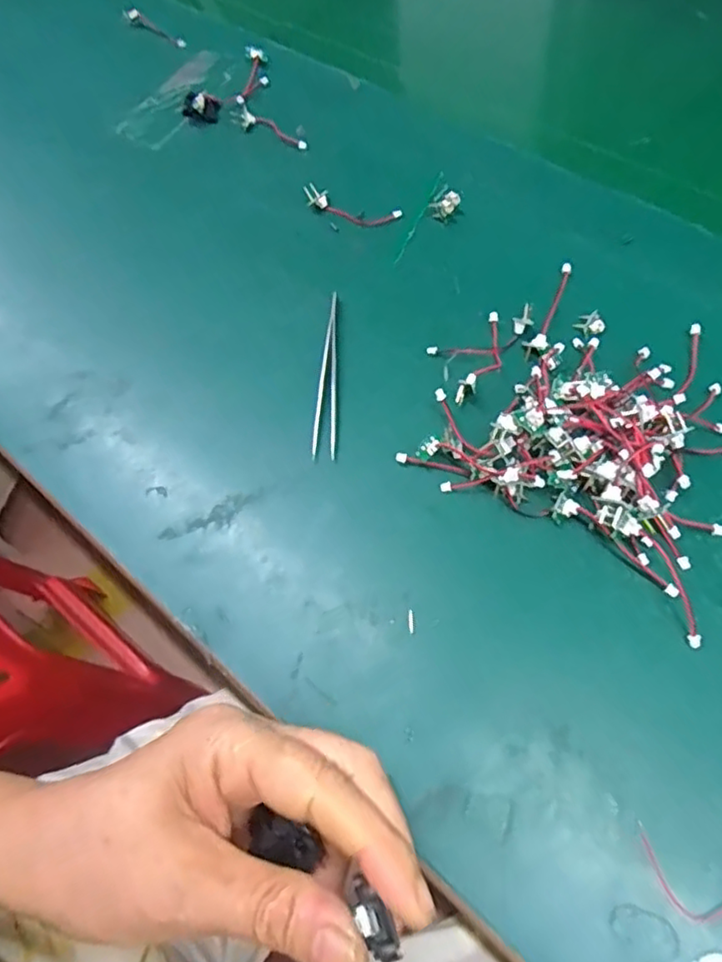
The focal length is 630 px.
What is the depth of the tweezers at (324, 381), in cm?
33.4
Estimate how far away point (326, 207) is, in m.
0.389
